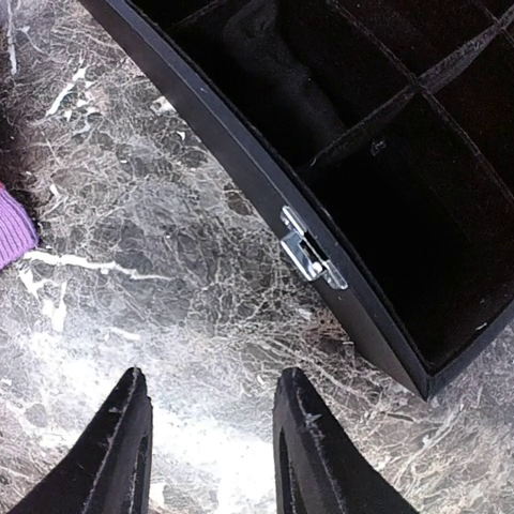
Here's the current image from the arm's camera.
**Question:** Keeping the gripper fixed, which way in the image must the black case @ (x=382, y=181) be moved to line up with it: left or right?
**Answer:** Left

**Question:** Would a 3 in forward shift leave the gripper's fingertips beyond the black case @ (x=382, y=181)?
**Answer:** No

